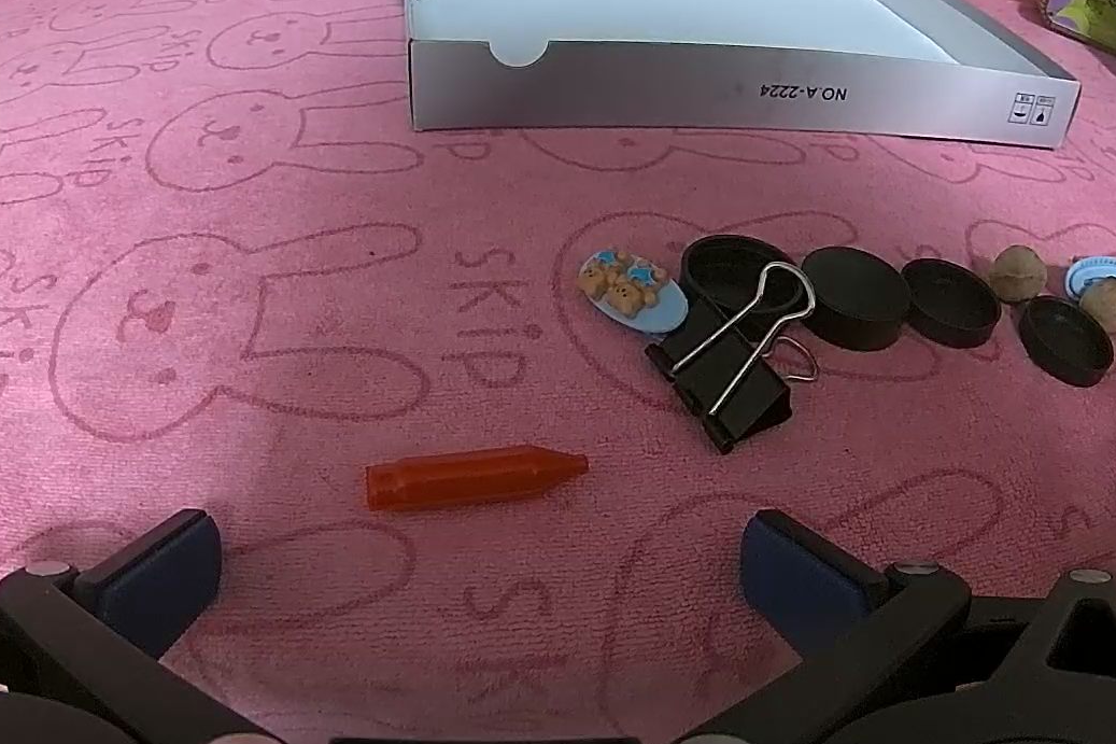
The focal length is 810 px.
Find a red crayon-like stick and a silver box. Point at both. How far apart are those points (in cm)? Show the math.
Red crayon-like stick: at (510, 473), depth ≈ 16.4 cm
Silver box: at (719, 15), depth ≈ 39.2 cm
Gap in the image plane ≈ 22.9 cm
Depth gap = 39.2 - 16.4 = 22.8 cm
Straight-line distance = √(gap in the image plane² + depth gap²) = √(22.9² + 22.8²) = 32.3 cm
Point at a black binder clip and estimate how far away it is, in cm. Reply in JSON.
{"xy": [725, 380], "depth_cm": 18.2}
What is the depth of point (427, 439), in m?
0.18
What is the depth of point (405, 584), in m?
0.15
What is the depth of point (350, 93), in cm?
31.5
